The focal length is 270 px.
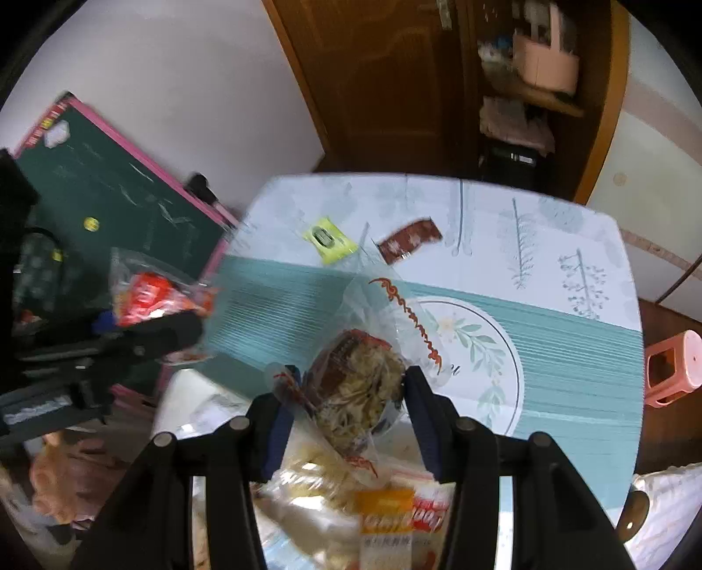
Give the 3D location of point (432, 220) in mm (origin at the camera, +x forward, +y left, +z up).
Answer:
(345, -112, 112)

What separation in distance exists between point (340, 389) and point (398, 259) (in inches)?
10.09

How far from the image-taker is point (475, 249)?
0.31 meters

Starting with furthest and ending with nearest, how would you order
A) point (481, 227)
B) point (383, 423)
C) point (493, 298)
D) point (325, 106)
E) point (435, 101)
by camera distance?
point (325, 106) → point (435, 101) → point (481, 227) → point (493, 298) → point (383, 423)

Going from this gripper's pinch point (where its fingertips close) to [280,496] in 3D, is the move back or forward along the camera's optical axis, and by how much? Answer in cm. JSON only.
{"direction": "forward", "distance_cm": 6.1}

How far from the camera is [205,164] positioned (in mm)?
795

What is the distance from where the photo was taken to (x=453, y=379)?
0.25 metres

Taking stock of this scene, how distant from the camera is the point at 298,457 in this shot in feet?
0.67

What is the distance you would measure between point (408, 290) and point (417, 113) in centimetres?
127.1

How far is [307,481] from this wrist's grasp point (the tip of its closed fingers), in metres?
0.14

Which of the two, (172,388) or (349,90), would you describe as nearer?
(172,388)

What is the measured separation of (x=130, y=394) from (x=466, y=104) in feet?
5.32

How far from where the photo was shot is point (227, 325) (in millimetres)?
350

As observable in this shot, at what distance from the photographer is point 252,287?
14.49 inches

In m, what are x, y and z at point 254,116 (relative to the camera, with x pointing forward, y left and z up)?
(0.916, 0.427, 0.815)

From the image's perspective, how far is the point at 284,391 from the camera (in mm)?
94

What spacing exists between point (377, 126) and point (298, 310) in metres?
1.37

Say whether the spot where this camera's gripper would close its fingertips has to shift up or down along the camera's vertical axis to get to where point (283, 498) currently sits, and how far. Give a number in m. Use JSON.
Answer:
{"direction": "down", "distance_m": 0.141}

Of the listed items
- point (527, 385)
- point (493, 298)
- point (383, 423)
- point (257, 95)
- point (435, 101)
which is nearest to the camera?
point (383, 423)

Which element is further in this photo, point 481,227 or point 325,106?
point 325,106

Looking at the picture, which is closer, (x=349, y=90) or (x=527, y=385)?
(x=527, y=385)

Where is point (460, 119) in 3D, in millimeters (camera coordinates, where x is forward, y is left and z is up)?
(1039, -545, 916)

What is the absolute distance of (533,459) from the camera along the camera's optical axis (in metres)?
0.05

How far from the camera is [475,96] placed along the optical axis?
0.86 meters

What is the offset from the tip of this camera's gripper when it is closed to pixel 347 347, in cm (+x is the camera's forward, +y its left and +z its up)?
(-2.6, 0.3, 1.8)

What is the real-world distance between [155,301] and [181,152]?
906 millimetres

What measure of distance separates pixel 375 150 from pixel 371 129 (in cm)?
15.2
